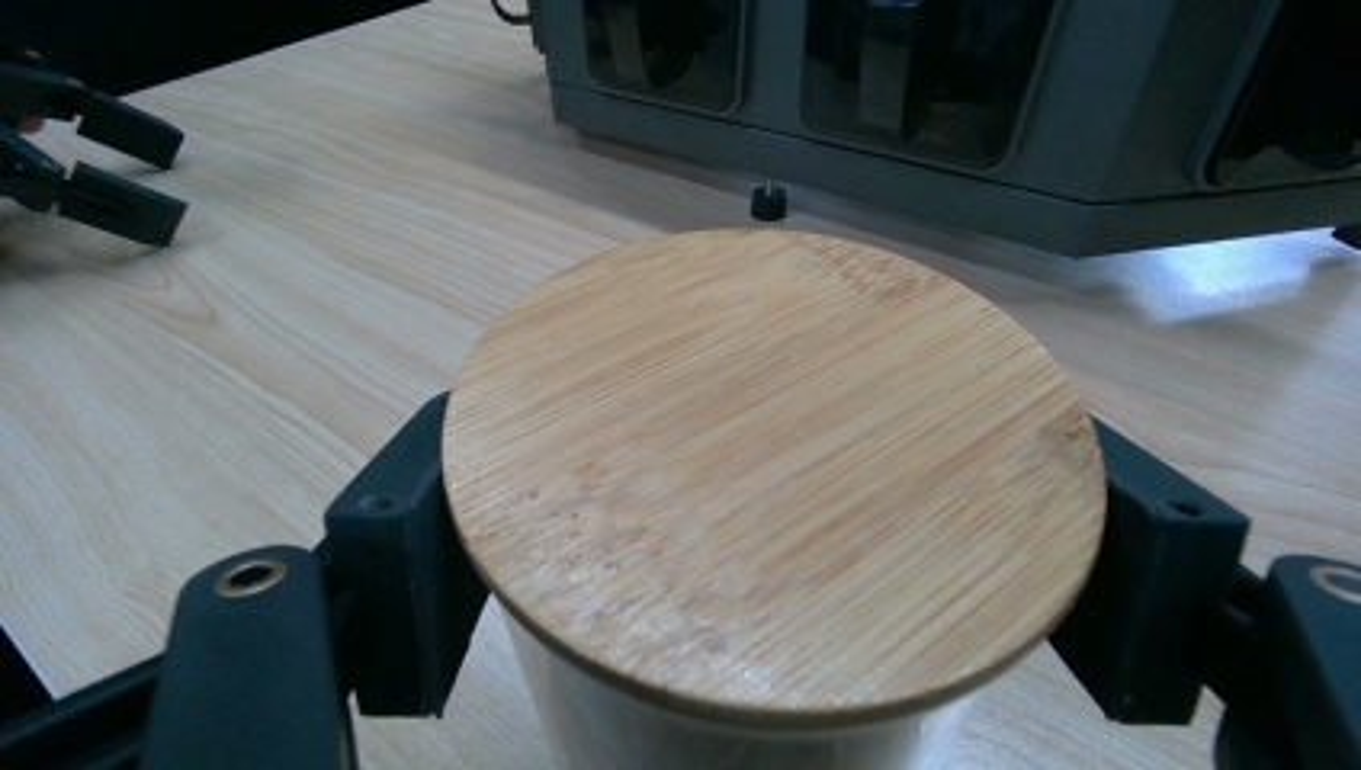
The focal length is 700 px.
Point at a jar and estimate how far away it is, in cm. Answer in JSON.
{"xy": [768, 482], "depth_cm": 6.9}
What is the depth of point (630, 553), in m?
0.06
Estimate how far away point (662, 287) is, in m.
0.09
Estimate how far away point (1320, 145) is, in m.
0.22
